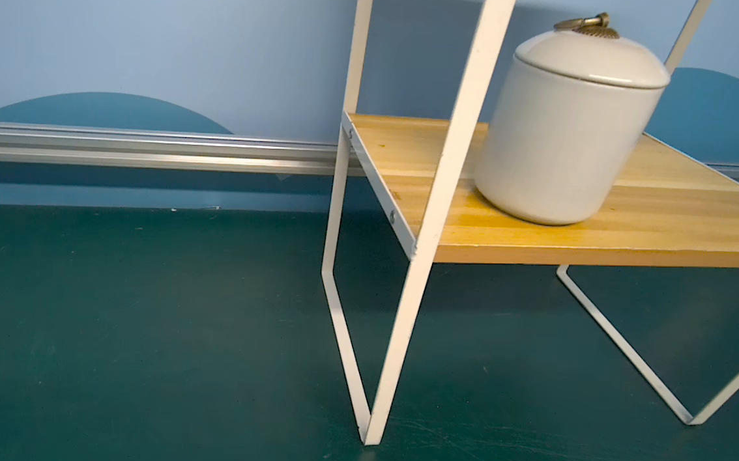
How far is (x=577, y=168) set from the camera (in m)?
0.251

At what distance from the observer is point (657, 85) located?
0.240 meters

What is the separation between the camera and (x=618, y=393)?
405mm

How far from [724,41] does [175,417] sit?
0.754 meters

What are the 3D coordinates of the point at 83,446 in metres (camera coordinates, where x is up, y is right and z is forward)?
(-0.135, -0.191, 0.253)

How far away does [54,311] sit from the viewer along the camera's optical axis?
337mm

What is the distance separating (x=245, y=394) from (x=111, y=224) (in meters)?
0.268

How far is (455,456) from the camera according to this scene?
31.5cm

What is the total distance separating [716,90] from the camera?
0.684m

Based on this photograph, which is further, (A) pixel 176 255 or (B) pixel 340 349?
(A) pixel 176 255

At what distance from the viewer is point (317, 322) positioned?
1.293 ft

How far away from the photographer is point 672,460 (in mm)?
358

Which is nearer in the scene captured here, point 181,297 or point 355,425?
point 355,425

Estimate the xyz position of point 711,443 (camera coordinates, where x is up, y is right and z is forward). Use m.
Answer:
(-0.162, 0.269, 0.382)

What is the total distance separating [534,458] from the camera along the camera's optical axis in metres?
0.330

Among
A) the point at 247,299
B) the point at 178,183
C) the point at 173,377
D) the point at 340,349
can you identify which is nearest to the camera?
the point at 173,377

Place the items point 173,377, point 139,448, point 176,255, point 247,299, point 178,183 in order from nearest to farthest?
point 139,448, point 173,377, point 247,299, point 176,255, point 178,183

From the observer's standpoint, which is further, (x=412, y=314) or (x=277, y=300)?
(x=277, y=300)

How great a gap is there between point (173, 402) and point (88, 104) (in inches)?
13.37

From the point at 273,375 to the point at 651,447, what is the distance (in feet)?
0.983

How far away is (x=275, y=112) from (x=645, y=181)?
364 millimetres

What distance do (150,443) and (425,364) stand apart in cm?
22.8

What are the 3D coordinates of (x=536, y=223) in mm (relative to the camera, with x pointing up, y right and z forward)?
(1, 92, 271)
